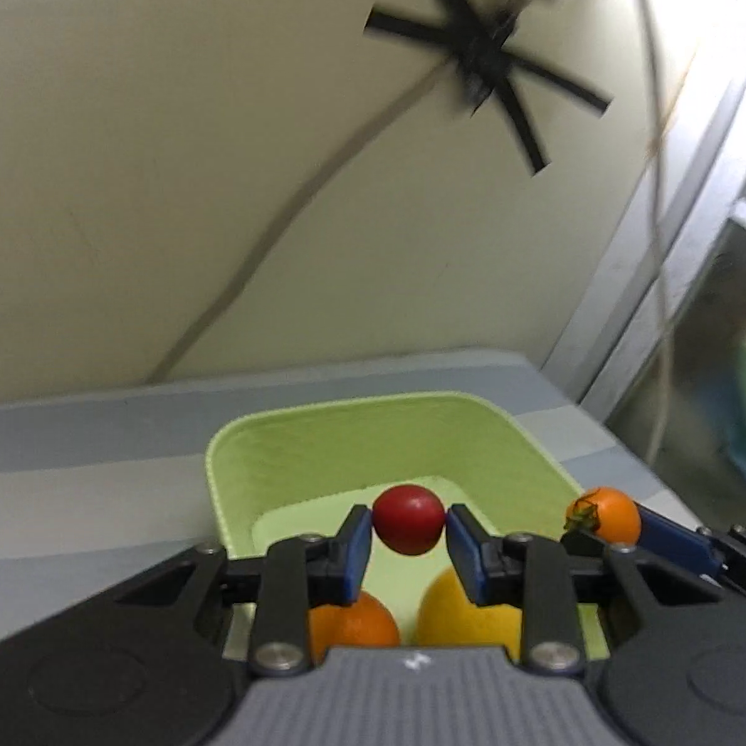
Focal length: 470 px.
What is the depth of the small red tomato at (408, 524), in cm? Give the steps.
Actual size ≈ 2.3 cm
Edge pixels: (408, 484), (408, 556)
Size in pixels = 556 - 484 = 72 px
Distance from the camera = focal length * actual size / size in pixels = 470 * 2.3 / 72 = 15.0 cm
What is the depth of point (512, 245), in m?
0.386
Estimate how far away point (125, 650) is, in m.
0.054
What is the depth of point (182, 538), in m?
0.199
